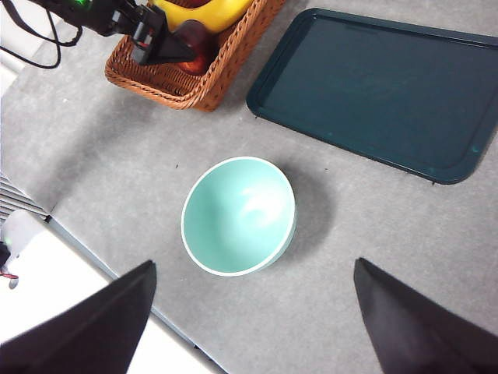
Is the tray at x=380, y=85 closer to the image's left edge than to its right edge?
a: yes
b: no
b: no

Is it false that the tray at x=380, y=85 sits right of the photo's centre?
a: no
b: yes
a: no

